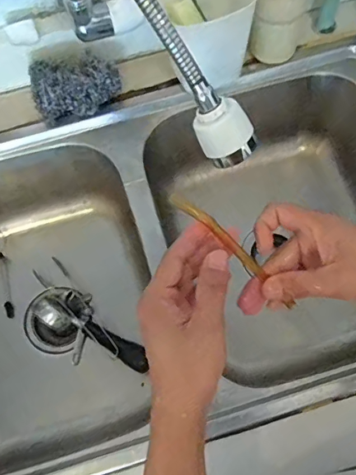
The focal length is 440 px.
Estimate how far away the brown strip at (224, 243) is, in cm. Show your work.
Opposite edges: (174, 194), (266, 278)
Actual size ~ 9.9 cm
Apparent size = sqrt((266 - 174)**2 + (278 - 194)**2) = 125 px
Depth = focal length * actual size / apparent size = 440 * 9.9 / 125 = 34.8 cm
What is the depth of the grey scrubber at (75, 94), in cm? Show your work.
Opposite edges: (30, 89), (122, 89)
Actual size ~ 12.6 cm
Apparent size = 122 - 30 = 92 px
Depth = focal length * actual size / apparent size = 440 * 12.6 / 92 = 60.3 cm
